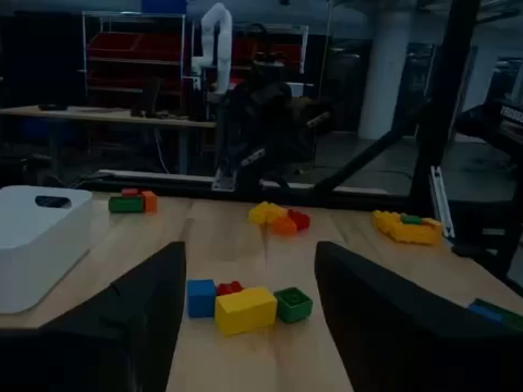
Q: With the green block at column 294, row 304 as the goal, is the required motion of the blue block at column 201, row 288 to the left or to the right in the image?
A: Right.
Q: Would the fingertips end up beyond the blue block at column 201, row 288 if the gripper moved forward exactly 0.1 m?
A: No.
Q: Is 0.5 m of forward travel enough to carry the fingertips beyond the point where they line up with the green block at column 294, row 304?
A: Yes.
